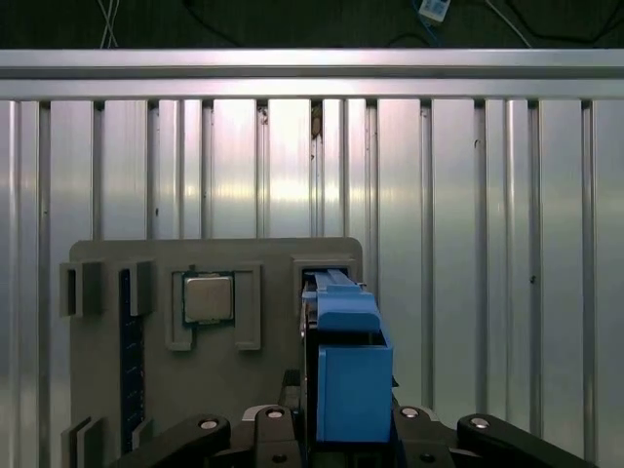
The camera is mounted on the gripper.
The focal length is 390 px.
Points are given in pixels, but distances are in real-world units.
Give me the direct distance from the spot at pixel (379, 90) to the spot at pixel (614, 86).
Straight line: 17.4 centimetres.
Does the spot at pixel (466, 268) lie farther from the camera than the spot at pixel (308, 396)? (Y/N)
Y
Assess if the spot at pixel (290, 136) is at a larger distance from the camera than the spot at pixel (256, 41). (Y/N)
N
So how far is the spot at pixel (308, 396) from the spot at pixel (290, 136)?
Estimated: 20.6 centimetres.
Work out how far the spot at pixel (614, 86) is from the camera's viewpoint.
About 28.2 centimetres.
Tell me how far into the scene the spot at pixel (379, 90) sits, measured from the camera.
28.3 centimetres, roughly.
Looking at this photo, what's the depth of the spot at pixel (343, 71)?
Estimated at 28.6 centimetres.
